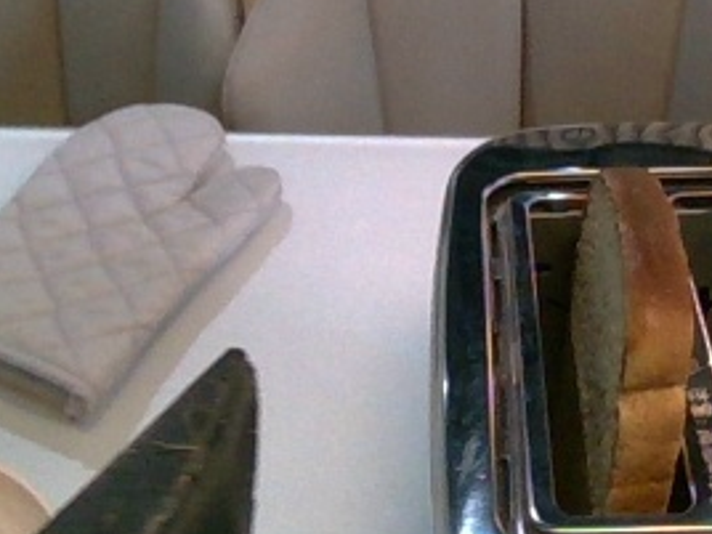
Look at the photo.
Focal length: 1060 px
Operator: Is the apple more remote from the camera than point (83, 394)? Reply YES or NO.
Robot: I can't spot any apple.
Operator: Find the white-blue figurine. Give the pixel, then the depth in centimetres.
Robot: I can't answer that: there isn't a white-blue figurine in the photo.
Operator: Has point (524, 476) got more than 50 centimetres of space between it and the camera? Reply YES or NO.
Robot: NO
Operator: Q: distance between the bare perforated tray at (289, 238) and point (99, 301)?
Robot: I don't see a bare perforated tray.
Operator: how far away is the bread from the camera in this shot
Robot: Roughly 28.5 centimetres.
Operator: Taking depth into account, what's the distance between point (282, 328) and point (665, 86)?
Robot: Just about 43.4 centimetres.
